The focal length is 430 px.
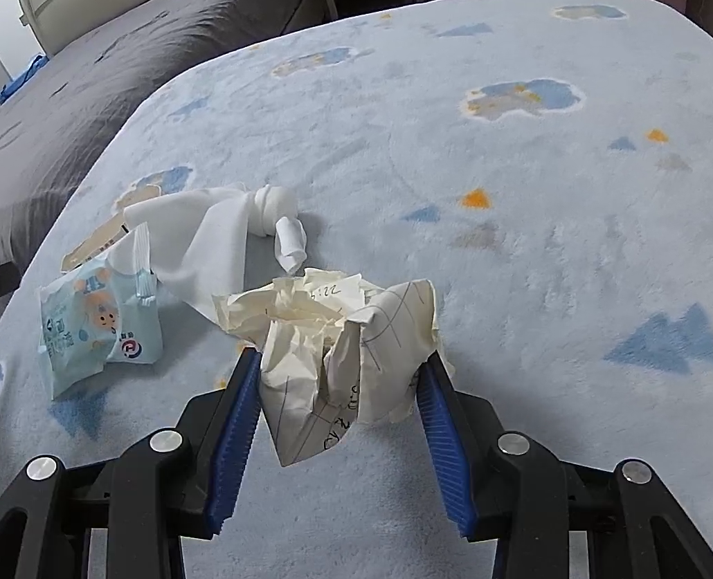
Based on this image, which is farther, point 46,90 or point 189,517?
point 46,90

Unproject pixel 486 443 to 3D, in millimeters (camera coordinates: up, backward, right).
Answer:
(-32, -81, 27)

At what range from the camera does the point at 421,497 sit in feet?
0.455

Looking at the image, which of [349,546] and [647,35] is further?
[647,35]

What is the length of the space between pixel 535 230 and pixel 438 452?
5.43 inches

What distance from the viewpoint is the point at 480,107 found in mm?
266

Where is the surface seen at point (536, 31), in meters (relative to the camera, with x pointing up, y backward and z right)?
(0.239, -0.321, 0.173)

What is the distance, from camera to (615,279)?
16.5 centimetres

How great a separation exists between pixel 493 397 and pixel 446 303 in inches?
1.91

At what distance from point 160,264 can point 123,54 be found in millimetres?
739

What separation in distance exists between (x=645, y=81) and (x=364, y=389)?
310 mm

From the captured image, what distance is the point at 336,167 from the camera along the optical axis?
0.266 meters

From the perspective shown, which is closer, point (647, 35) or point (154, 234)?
point (154, 234)

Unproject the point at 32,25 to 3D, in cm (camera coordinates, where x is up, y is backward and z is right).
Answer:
(165.9, -171.4, -206.2)

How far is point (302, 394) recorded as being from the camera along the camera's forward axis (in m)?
0.111

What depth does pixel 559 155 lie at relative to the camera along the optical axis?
0.218 metres

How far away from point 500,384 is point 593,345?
42 mm

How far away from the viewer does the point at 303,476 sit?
155mm

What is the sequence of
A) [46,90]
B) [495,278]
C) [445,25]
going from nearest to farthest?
[495,278] < [445,25] < [46,90]

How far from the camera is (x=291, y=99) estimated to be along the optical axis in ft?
1.140

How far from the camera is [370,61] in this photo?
0.353m

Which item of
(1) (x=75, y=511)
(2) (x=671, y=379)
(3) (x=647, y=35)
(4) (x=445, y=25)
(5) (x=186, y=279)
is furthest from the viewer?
(4) (x=445, y=25)

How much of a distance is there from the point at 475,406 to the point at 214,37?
87.0 cm
